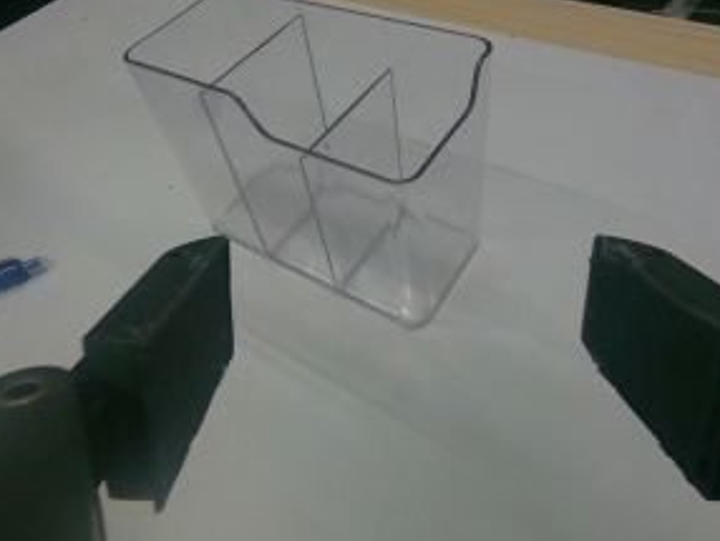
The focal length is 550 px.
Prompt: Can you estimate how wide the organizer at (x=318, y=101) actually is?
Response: approximately 0.133 metres

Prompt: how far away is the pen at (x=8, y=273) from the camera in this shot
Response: approximately 0.267 metres

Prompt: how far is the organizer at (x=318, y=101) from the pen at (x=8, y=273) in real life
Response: approximately 0.175 metres

